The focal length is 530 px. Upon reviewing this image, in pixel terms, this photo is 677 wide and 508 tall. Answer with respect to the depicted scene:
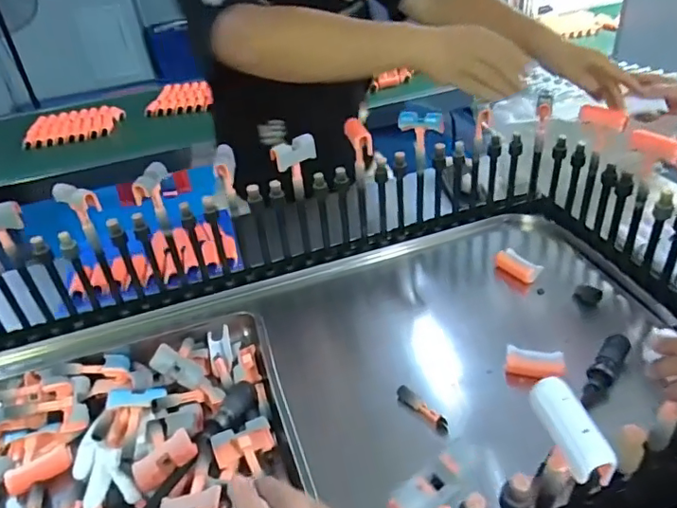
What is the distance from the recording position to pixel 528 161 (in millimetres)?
999

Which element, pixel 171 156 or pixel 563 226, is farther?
pixel 171 156

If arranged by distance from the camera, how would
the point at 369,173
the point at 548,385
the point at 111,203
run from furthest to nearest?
the point at 111,203
the point at 369,173
the point at 548,385

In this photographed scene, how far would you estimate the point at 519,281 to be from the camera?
0.908 metres

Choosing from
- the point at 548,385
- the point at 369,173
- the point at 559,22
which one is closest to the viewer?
the point at 548,385

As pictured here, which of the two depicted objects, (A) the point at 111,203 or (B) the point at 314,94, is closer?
(B) the point at 314,94

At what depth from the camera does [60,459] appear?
69.7 centimetres

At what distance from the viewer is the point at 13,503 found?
67.0 centimetres

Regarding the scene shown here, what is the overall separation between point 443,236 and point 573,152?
11.05 inches

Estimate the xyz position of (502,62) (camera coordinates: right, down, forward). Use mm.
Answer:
(223, -262, 723)

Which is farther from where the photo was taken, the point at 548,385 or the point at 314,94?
the point at 314,94

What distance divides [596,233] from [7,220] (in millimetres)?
954

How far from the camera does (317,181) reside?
91.4 centimetres

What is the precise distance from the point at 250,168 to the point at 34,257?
0.489 m

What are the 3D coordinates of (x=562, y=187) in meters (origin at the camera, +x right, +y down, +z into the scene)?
(0.417, -0.124, 0.986)

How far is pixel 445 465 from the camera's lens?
378 millimetres

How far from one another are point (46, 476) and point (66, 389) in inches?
4.70

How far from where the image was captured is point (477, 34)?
28.34 inches

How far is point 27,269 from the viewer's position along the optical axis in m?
0.844

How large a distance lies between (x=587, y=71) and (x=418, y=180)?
0.322 metres

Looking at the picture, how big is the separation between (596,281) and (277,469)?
0.646 m

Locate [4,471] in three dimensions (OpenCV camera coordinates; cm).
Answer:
(-43.5, 28.3, 68.8)

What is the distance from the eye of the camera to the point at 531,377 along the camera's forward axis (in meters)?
0.733
